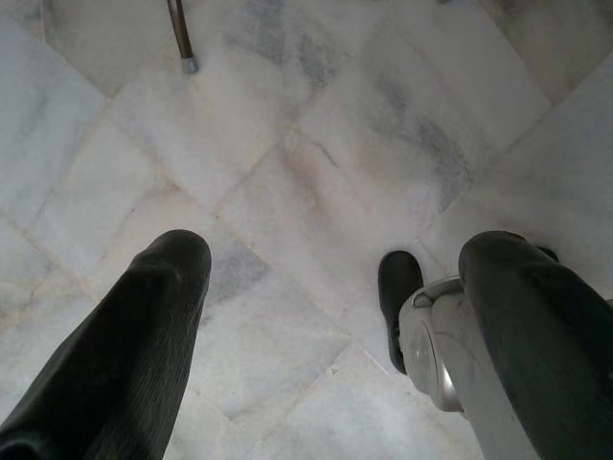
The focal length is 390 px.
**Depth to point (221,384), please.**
62.8 cm

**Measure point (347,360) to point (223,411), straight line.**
21.8 cm

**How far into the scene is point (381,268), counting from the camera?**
59.3 cm

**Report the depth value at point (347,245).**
60.8 cm

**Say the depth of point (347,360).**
60.9 cm

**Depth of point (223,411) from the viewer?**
62.8 cm

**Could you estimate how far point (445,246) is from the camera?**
59.5 cm

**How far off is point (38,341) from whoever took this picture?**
65.4 cm

